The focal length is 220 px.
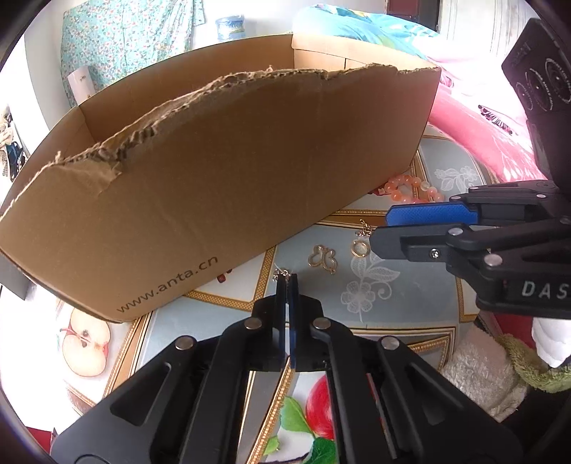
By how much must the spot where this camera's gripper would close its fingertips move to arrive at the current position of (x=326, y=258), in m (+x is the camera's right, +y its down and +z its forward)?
(0.027, -0.013, 0.015)

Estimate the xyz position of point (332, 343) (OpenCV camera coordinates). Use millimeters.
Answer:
(16, 41, 68)

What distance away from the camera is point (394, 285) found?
0.131 meters

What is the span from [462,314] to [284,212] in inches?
5.87

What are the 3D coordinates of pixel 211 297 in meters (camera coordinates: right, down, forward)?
(-0.048, 0.045, 0.130)

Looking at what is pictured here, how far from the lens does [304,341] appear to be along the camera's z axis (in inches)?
2.95

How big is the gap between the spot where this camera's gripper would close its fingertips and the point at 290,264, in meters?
0.017

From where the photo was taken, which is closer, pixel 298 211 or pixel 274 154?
pixel 274 154

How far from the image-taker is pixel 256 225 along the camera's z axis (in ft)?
0.400

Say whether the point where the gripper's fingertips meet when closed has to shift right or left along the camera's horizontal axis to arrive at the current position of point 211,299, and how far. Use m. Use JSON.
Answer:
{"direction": "left", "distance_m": 0.048}

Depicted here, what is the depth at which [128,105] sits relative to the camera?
6.94 inches

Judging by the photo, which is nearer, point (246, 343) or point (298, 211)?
point (246, 343)

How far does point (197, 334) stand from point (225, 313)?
0.076 ft

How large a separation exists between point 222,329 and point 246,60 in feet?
0.980

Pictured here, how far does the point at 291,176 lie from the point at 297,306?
6.3 centimetres

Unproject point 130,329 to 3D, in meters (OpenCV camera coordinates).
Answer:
(-0.110, 0.072, 0.112)

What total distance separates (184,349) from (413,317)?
13.0 cm

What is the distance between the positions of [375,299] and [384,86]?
127 mm

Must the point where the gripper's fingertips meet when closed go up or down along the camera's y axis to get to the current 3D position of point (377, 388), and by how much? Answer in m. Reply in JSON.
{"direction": "down", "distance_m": 0.021}

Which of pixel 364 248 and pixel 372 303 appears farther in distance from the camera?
pixel 364 248

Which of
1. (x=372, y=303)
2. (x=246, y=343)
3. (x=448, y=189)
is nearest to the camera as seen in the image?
(x=246, y=343)

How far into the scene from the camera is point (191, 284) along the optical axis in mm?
126

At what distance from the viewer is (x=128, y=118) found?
0.187 metres

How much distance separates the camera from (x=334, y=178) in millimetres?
133

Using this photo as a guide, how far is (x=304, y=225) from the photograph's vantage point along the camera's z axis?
0.154 metres

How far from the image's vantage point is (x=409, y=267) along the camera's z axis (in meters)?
0.137

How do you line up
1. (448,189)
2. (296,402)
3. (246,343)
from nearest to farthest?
1. (246,343)
2. (296,402)
3. (448,189)
